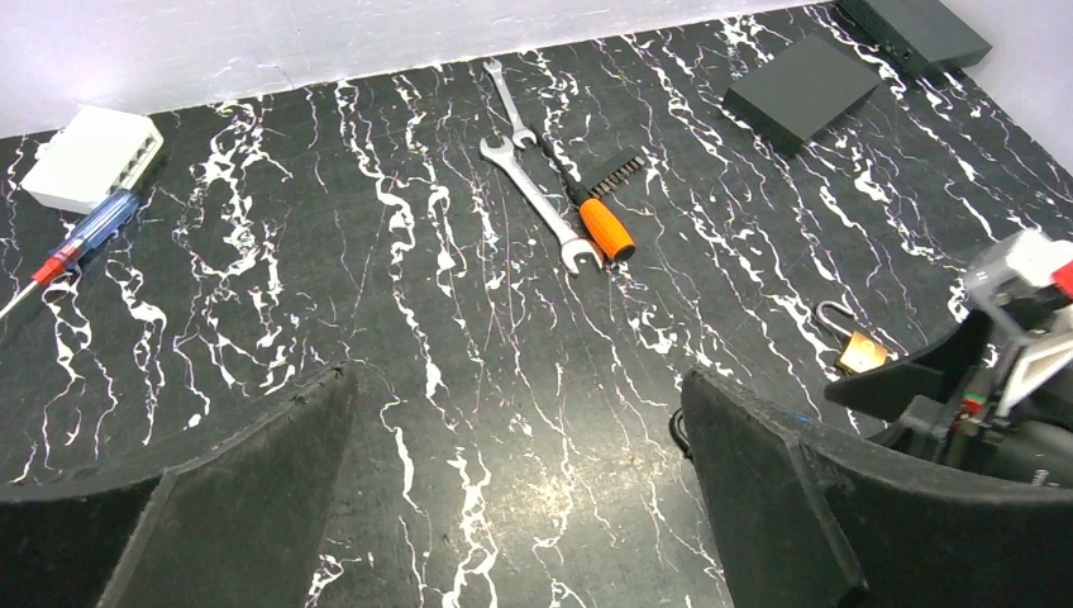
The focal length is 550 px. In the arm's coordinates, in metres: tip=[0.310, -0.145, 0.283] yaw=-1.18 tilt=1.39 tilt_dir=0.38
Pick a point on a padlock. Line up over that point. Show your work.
Padlock: at (862, 355)
Going straight down, the gripper lands at: (493, 523)
Offset right in the image ≈ 0.304 m
Offset up in the image ≈ 0.132 m
Image right, in the arm's axes = (cos(yaw), sin(yaw)) = (cos(-1.18), sin(-1.18)) = (0.381, -0.925)
Image up, in the arm's axes = (-sin(yaw), cos(yaw)) = (0.925, 0.381)
Move = offset right × image right + offset up × image up = 0.304 × (0.381, -0.925) + 0.132 × (0.925, 0.381) = (0.238, -0.231) m
Target = tip + move = (0.310, -0.145) + (0.238, -0.231) = (0.548, -0.376) m
Distance to move = √(0.238² + (-0.231)²) = 0.332 m
Lined up before the move (within 0.02 m)? 0.332 ≥ 0.02, so no
